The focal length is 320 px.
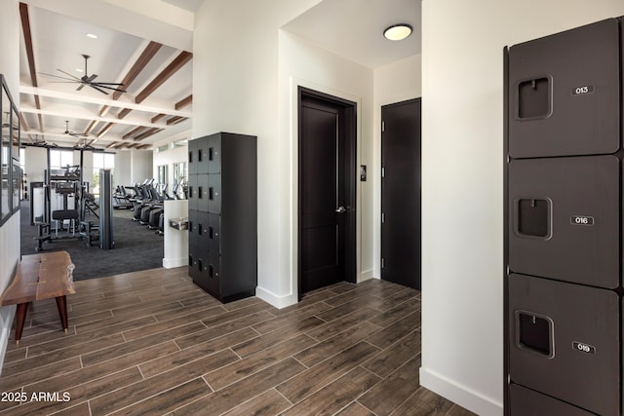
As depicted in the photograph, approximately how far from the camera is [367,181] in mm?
4301

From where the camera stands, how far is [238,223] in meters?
3.61

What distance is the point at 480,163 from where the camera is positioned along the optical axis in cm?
178

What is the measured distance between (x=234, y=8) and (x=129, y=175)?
60.1ft

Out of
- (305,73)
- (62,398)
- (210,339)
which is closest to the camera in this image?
(62,398)

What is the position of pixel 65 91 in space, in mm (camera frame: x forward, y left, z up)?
(7652, 5846, 2778)

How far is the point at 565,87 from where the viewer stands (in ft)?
3.60

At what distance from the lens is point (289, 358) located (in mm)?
2408

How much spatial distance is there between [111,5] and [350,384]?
4947 mm

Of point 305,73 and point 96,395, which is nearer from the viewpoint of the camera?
point 96,395

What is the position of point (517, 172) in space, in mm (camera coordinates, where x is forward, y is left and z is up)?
(1233, -786, 134)

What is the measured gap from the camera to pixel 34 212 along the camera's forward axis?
29.2ft

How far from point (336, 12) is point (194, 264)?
3.30 m

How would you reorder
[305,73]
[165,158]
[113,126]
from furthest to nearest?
[165,158] → [113,126] → [305,73]

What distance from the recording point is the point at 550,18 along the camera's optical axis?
153cm

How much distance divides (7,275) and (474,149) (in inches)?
142

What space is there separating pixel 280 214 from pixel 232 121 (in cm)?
149

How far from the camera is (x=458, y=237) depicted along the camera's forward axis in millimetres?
1885

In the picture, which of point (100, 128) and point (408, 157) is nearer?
point (408, 157)

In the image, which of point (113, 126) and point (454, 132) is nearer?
point (454, 132)

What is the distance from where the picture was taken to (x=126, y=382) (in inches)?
82.0

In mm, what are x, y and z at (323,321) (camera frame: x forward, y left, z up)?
(3072, -107, -1078)

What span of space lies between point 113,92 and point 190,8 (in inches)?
185
